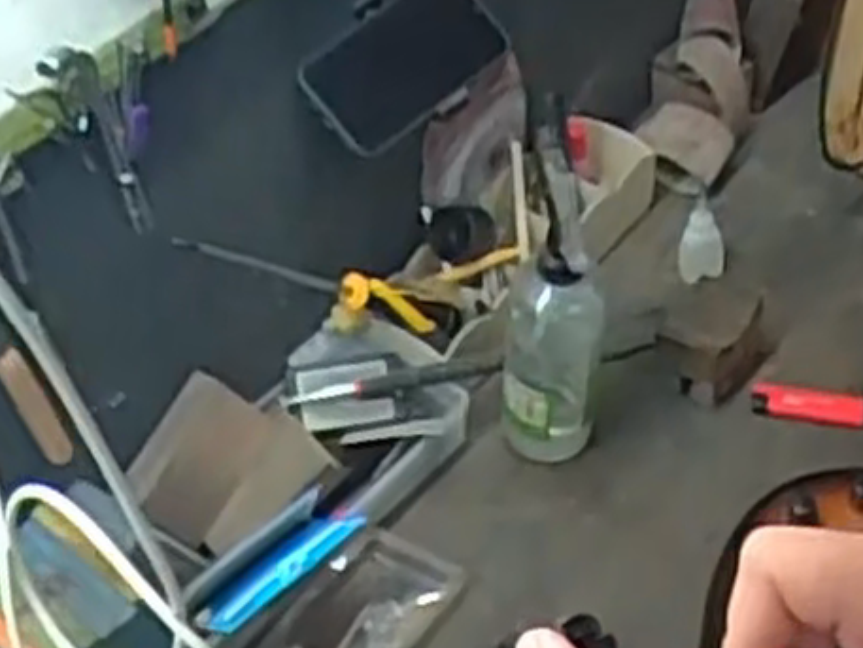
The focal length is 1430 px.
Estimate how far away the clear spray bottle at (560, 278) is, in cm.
92.9
